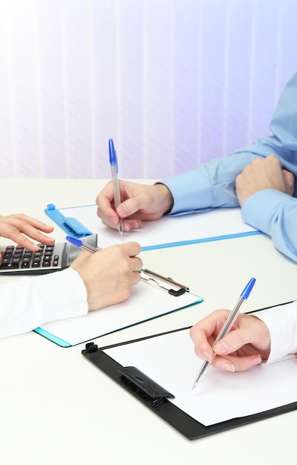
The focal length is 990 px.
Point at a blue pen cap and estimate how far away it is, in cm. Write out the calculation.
Location: (112, 154)
Edges: (110, 139), (116, 171)
Size in the image = √((116 - 110)² + (171 - 139)²) = 33 px
True size ≈ 5.0 cm
Depth = focal length × true size / size in the image = 990 × 5.0 / 33 = 150.0 cm
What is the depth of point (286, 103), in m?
1.729
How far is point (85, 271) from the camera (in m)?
1.244
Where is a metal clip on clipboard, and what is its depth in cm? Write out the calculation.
Location: (164, 281)
Edges: (140, 272), (188, 291)
Size in the image = √((188 - 140)² + (291 - 272)²) = 52 px
True size ≈ 6.7 cm
Depth = focal length × true size / size in the image = 990 × 6.7 / 52 = 127.6 cm
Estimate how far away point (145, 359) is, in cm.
108.9
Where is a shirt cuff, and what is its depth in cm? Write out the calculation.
Location: (61, 295)
Edges: (45, 275), (79, 316)
Size in the image = √((79 - 45)² + (316 - 275)²) = 53 px
True size ≈ 6.5 cm
Depth = focal length × true size / size in the image = 990 × 6.5 / 53 = 121.4 cm
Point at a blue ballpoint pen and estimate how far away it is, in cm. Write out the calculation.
Location: (228, 322)
Edges: (192, 389), (253, 278)
Size in the image = √((253 - 192)² + (389 - 278)²) = 127 px
True size ≈ 13.5 cm
Depth = focal length × true size / size in the image = 990 × 13.5 / 127 = 105.2 cm
